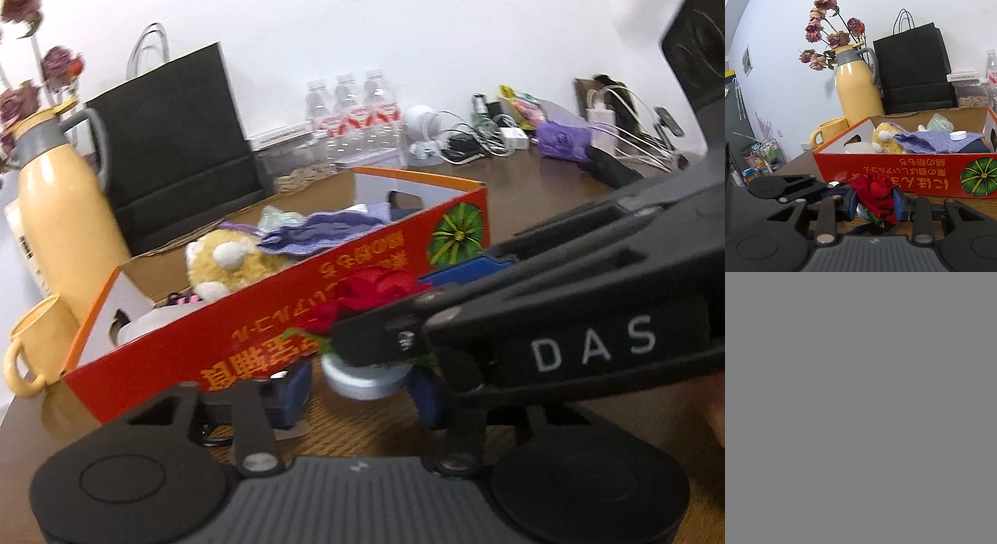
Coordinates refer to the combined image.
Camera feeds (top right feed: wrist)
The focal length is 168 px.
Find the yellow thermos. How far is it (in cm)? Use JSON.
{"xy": [857, 93], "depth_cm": 50.1}
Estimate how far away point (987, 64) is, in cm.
43.1
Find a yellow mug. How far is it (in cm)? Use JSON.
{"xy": [830, 132], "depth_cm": 50.7}
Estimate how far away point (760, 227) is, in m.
0.05
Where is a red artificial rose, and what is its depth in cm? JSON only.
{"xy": [875, 190], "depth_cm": 12.8}
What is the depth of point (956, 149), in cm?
20.9
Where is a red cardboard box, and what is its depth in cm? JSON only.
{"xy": [920, 168], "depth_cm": 20.6}
